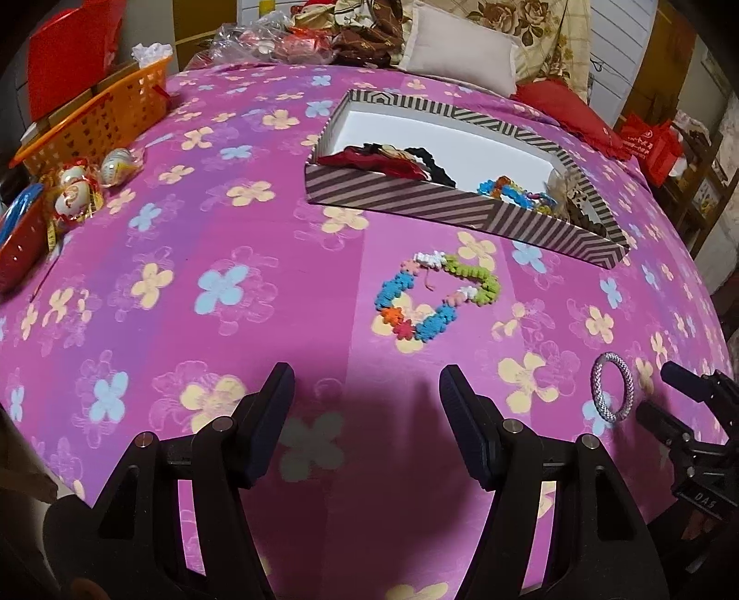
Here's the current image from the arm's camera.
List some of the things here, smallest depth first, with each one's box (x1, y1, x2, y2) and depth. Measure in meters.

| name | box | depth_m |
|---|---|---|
| colorful beaded necklace | [375, 251, 500, 342] | 0.185 |
| striped cardboard box | [305, 90, 630, 269] | 0.201 |
| black hair tie | [405, 148, 456, 188] | 0.243 |

